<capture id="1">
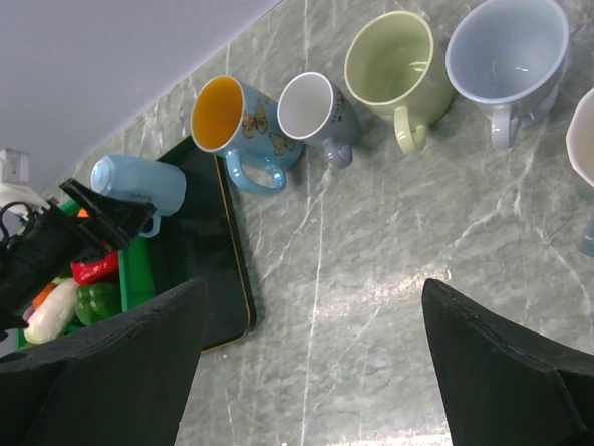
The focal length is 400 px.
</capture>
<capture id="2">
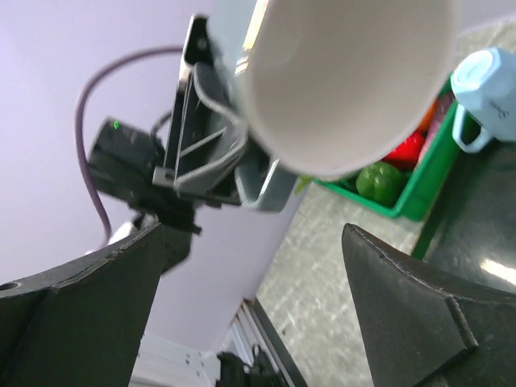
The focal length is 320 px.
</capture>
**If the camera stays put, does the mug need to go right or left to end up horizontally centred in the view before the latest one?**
Left

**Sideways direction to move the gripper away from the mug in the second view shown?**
Left

